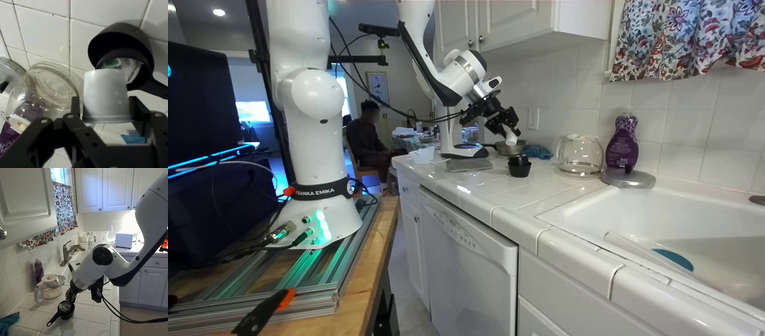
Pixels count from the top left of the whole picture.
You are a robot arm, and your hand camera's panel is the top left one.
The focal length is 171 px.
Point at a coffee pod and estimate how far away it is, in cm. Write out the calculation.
Pixel: (105, 91)
Edge pixels: (105, 68), (107, 123)
Size in pixels = √((107 − 105)² + (123 − 68)²) = 55 px
Real size ≈ 5.2 cm
Depth = focal length × real size / size in pixels = 171 × 5.2 / 55 = 16.2 cm
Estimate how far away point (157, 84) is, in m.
0.24
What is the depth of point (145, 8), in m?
0.23
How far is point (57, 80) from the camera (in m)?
0.41
